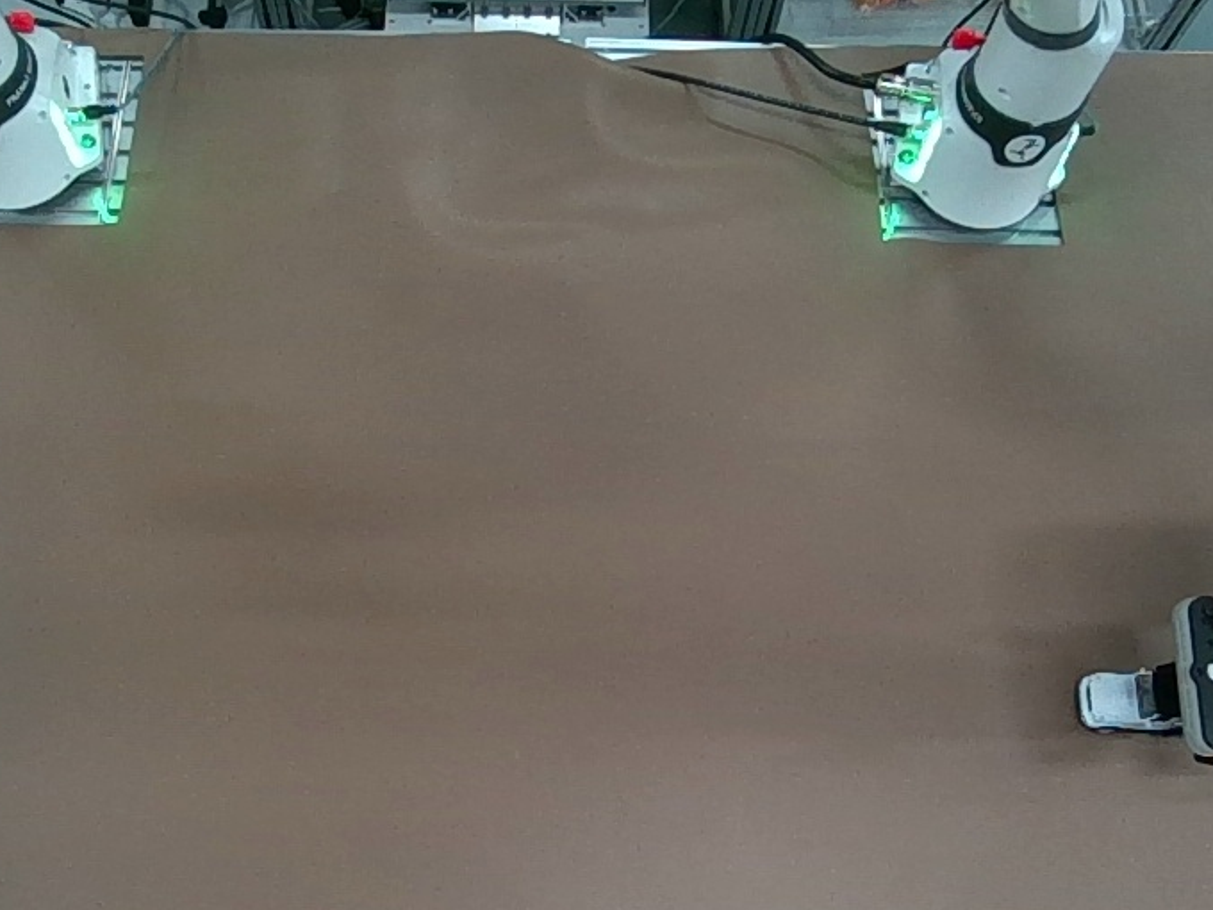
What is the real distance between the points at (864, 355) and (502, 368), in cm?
37.2
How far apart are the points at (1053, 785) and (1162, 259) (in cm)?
59.7
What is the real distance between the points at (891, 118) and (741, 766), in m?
0.74
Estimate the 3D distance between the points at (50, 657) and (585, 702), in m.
0.50
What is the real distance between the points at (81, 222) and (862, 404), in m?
0.84
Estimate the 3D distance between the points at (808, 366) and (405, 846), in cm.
63.1
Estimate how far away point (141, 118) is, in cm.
128.7
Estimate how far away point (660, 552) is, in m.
1.13
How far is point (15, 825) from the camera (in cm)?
104.5
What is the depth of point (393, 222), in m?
1.23
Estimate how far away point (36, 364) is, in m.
1.20
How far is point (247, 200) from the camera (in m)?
1.26
